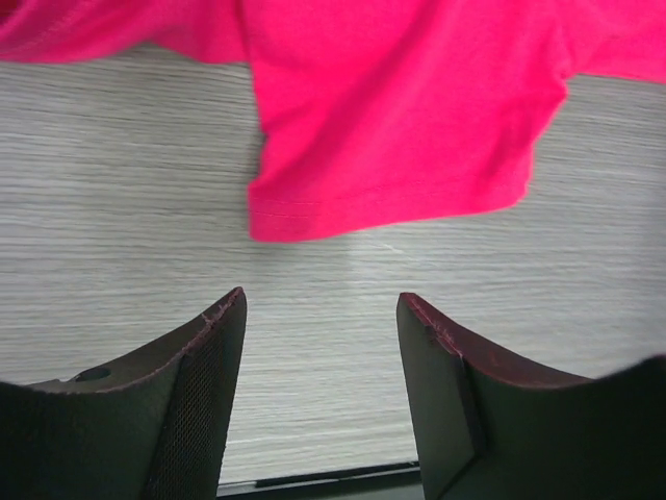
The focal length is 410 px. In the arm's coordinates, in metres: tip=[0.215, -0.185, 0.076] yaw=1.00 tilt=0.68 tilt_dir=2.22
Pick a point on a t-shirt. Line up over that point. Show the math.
T-shirt: pixel (406, 109)
Where the gripper would land: (293, 258)
Error right in the image ≈ 0.052 m
Error up in the image ≈ 0.071 m
Image right, in the arm's axes = (cos(yaw), sin(yaw)) = (cos(1.00), sin(1.00)) = (0.540, 0.841)
Image up, in the arm's axes = (-sin(yaw), cos(yaw)) = (-0.841, 0.540)
Move = error right × image right + error up × image up = 0.052 × (0.540, 0.841) + 0.071 × (-0.841, 0.540) = (-0.032, 0.082) m
Target = tip + move = (0.215, -0.185) + (-0.032, 0.082) = (0.183, -0.103) m
Length of the move = √((-0.032)² + 0.082²) = 0.088 m
Lined up to begin with (within 0.02 m)? 0.088 ≥ 0.02, so no
